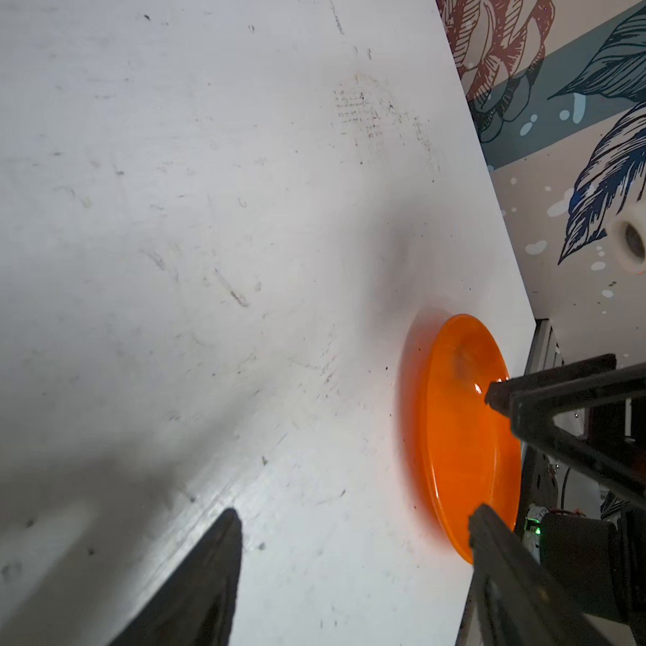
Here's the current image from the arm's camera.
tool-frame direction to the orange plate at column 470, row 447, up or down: down
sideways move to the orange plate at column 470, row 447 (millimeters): 83 right
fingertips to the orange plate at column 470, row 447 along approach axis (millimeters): 131
